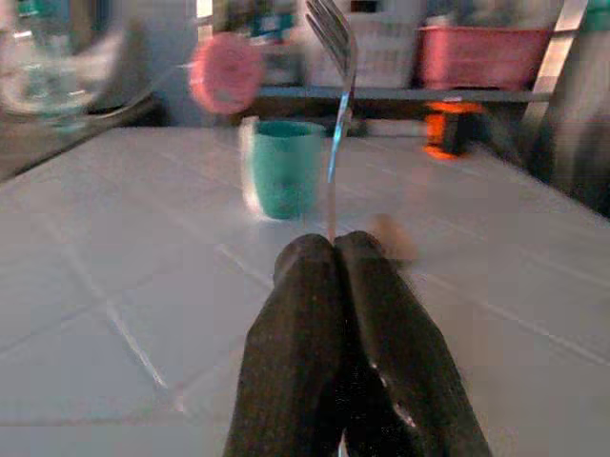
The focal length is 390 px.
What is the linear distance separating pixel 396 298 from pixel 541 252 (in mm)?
360

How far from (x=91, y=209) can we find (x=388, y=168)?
39.3 cm

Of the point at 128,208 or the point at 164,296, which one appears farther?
the point at 128,208

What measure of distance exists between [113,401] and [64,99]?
27.45 inches

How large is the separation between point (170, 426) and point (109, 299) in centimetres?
12.4

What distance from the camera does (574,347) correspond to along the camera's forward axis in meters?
0.249

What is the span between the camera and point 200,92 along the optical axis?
72.0cm

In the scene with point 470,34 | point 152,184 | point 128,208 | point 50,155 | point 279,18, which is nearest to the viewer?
point 128,208

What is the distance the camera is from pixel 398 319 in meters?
0.064

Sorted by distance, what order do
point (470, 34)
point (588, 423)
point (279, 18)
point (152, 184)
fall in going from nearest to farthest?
point (588, 423) < point (152, 184) < point (470, 34) < point (279, 18)

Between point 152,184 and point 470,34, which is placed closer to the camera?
point 152,184

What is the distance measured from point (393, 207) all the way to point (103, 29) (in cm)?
82.7

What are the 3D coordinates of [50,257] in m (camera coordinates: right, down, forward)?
(-0.216, 0.030, 0.327)

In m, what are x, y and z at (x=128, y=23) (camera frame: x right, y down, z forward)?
(-0.409, -0.460, 0.888)

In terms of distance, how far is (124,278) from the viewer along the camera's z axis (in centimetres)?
30.2

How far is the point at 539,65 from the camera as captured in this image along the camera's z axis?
798 mm

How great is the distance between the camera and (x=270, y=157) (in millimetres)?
361

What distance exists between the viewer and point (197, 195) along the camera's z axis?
459mm

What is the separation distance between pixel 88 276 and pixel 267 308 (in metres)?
0.288

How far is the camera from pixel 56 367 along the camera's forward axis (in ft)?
0.729

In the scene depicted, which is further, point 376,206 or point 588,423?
point 376,206

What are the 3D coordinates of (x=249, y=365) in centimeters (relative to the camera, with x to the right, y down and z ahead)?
(-0.9, 2.2, 6.0)

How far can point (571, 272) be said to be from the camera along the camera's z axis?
33.1 centimetres
